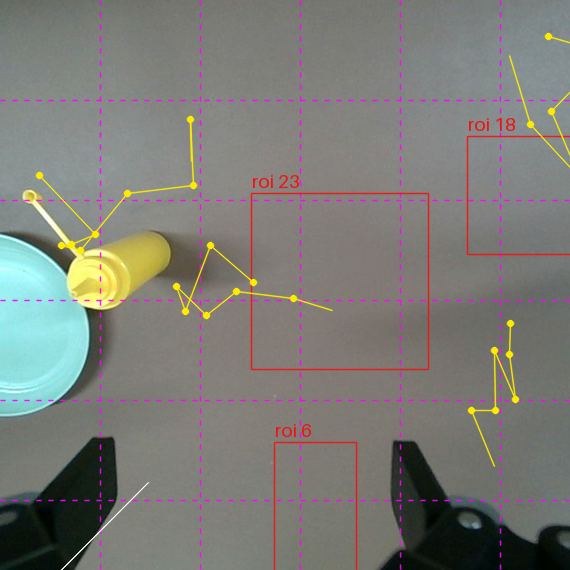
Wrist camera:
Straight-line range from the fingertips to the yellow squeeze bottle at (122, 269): 24.2 cm.
